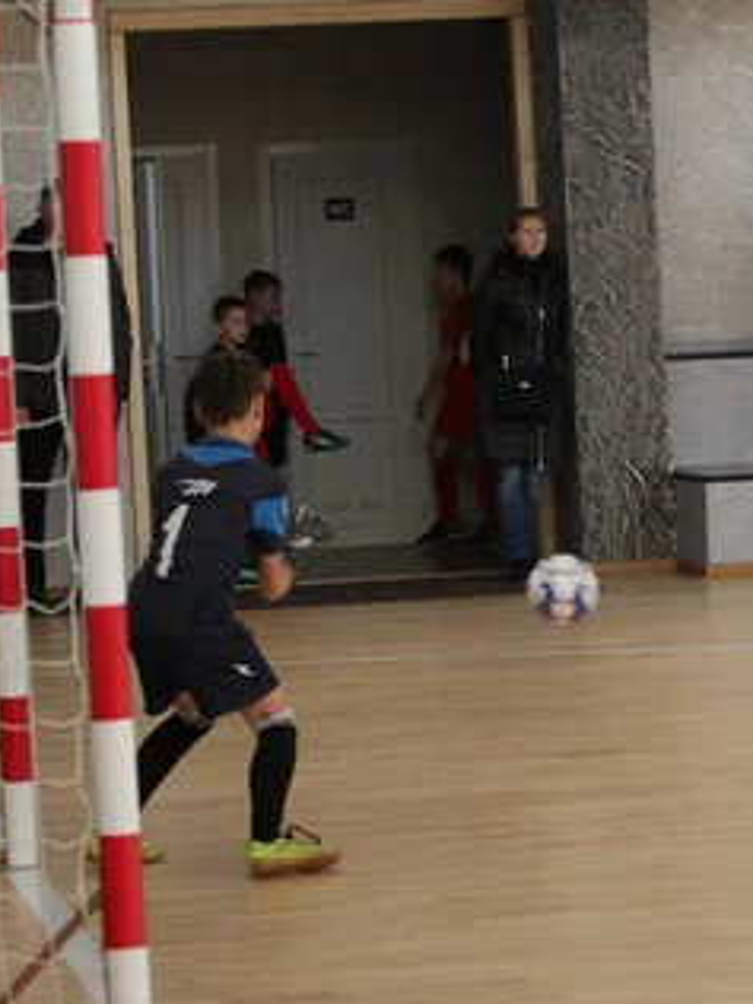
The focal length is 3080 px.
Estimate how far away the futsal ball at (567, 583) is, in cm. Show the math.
Opposite edges: (525, 588), (599, 587)
Actual span ≈ 29.0 cm
Apparent span = √((599 − 525)² + (588 − 587)²) = 74 px
Distance from the camera = focal length × actual span ÷ apparent span = 3080 × 29.0 ÷ 74 = 1207.0 cm
